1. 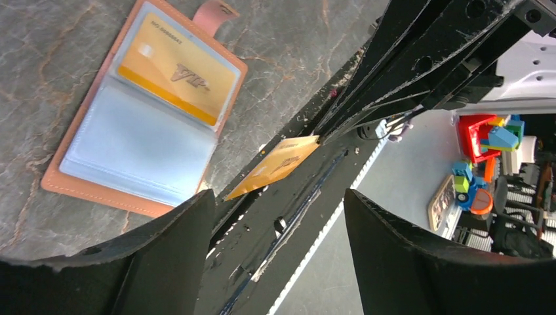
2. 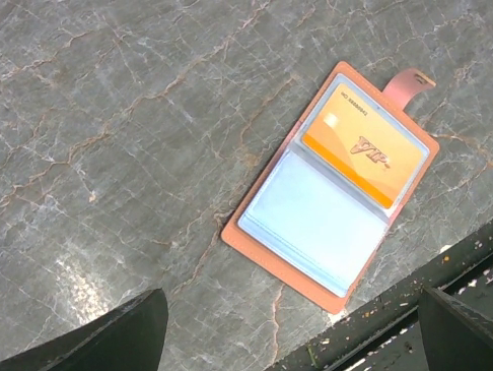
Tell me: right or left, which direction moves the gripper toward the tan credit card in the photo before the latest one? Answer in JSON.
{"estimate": "left"}
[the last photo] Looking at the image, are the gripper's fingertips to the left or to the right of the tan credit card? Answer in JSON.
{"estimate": "left"}
